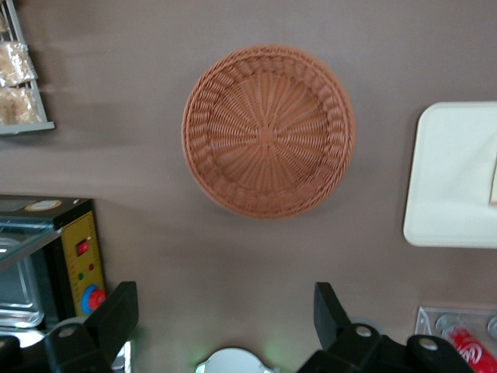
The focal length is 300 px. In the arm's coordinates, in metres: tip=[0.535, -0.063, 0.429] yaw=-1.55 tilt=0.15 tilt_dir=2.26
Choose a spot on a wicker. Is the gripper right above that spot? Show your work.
Wicker: at (268, 134)
Spot straight below the gripper: (269, 161)
Error right in the picture ≈ -0.001 m
Error up in the picture ≈ 0.050 m
Picture right, in the arm's axes = (cos(yaw), sin(yaw)) = (cos(-1.55), sin(-1.55)) = (0.021, -1.000)
Picture up, in the arm's axes = (-sin(yaw), cos(yaw)) = (1.000, 0.021)
Move = error right × picture right + error up × picture up = -0.001 × (0.021, -1.000) + 0.050 × (1.000, 0.021) = (0.050, 0.002) m
Target = tip + move = (0.535, -0.063) + (0.050, 0.002) = (0.585, -0.061) m
Length of the move = √(0.050² + 0.002²) = 0.050 m
Lined up (within 0.02 m)? 0.050 ≥ 0.02, so no
